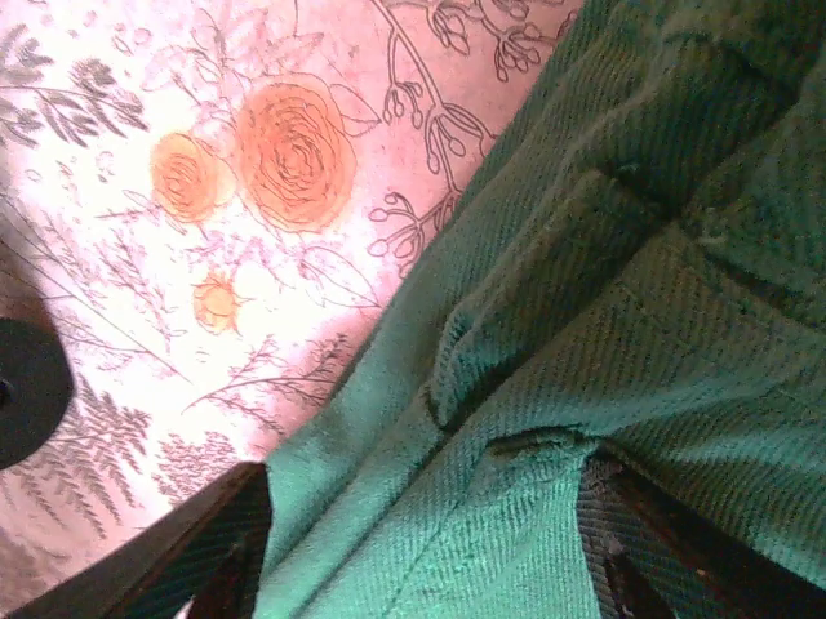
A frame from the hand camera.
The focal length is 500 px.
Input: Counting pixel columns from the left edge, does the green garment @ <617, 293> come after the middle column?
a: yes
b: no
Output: a
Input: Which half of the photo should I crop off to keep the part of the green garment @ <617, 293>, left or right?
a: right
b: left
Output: b
